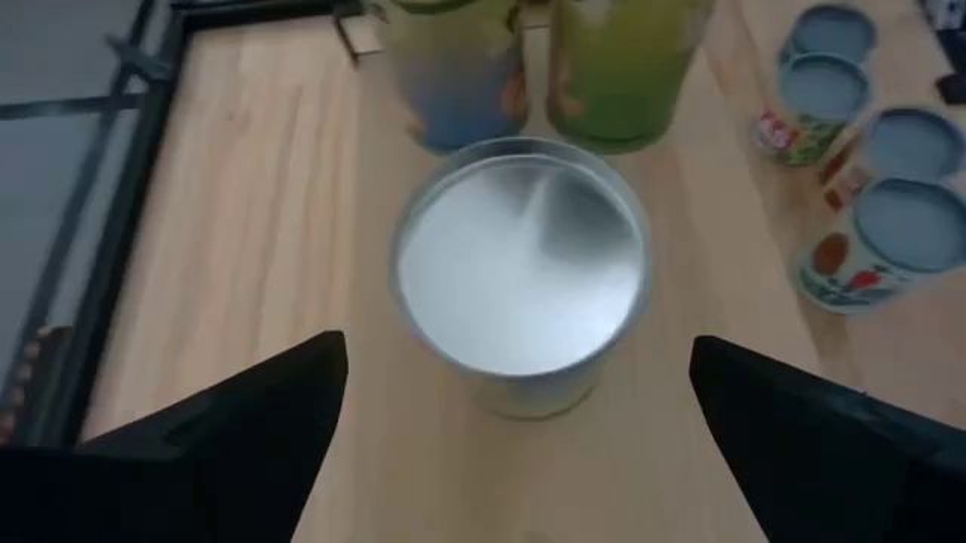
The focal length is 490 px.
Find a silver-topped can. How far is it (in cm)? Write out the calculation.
Location: (820, 95)
Edges: (778, 81), (839, 132)
Span in the image = √((839 − 778)² + (132 − 81)²) = 80 px
Real span ≈ 5.8 cm
Depth = focal length × real span ÷ span in the image = 490 × 5.8 ÷ 80 = 35.5 cm
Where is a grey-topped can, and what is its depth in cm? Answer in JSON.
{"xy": [833, 30], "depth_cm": 40.7}
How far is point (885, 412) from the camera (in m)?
0.07
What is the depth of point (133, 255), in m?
0.43
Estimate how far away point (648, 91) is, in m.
0.21
